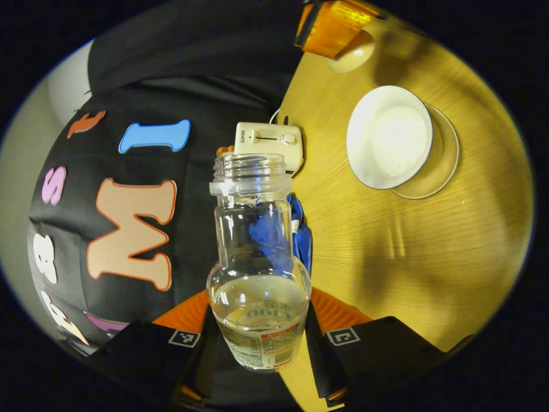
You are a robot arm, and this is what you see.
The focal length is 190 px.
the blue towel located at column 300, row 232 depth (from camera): 342 mm
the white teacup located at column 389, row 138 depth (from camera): 142 mm
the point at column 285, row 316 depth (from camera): 84 mm
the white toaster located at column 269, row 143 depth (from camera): 352 mm
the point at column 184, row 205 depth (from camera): 463 mm
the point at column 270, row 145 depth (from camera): 352 mm
